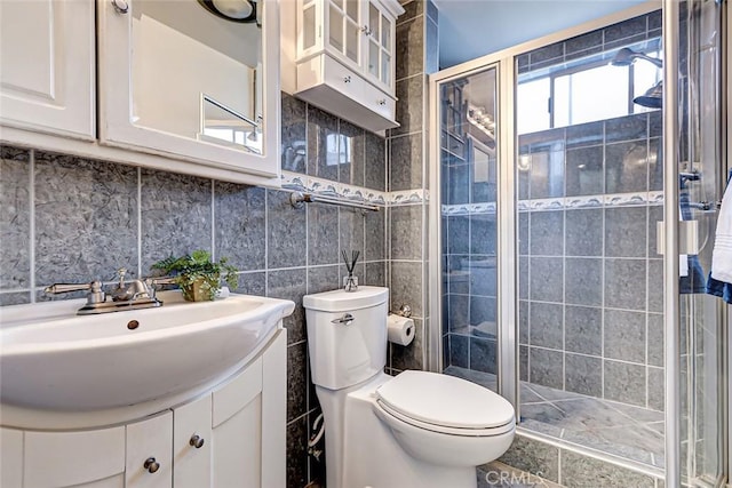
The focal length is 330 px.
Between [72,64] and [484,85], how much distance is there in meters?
1.65

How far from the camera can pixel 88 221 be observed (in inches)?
30.8

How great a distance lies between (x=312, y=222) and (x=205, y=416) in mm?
834

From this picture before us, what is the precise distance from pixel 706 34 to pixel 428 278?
1.37 metres

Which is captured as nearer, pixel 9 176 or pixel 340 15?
pixel 9 176

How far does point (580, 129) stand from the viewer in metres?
1.95

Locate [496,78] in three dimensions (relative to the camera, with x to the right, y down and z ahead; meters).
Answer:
(0.65, -0.83, 1.65)

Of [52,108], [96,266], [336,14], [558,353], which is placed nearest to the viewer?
[52,108]

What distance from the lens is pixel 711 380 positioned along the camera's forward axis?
1106mm

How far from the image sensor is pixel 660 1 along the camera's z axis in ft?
4.15

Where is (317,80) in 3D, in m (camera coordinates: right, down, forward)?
(-0.18, -0.61, 1.24)

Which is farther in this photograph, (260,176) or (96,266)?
(260,176)

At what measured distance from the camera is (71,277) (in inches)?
29.7

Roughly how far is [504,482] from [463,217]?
1.23 m

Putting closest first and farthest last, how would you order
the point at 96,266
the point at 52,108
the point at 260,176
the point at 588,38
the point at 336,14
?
the point at 52,108 → the point at 96,266 → the point at 260,176 → the point at 336,14 → the point at 588,38

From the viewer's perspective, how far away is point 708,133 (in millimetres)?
1126

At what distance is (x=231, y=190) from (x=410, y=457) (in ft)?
3.61

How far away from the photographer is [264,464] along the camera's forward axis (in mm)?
867

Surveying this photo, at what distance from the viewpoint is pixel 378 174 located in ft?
5.90

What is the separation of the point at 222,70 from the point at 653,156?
2.14 m

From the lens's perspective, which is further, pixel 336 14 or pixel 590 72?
pixel 590 72

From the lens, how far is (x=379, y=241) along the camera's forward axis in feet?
5.90

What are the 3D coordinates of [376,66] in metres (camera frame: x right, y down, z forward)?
(0.05, -0.83, 1.54)
